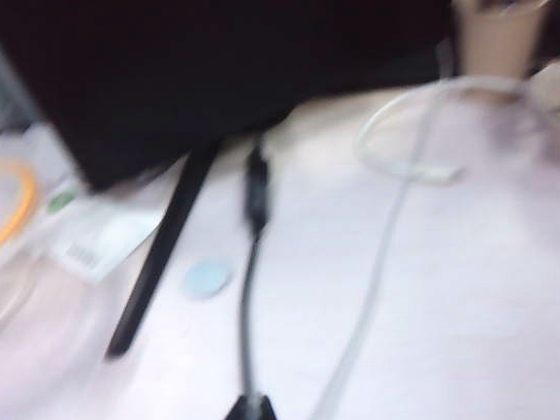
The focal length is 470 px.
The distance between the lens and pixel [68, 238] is 39.1 centimeters.
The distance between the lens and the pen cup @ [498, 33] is 39.5 centimeters.
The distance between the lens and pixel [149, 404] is 26.9 centimeters.
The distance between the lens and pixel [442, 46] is 48.1 centimeters.
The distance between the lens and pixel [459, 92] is 46.7 centimeters.
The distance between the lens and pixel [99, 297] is 34.2 centimeters.
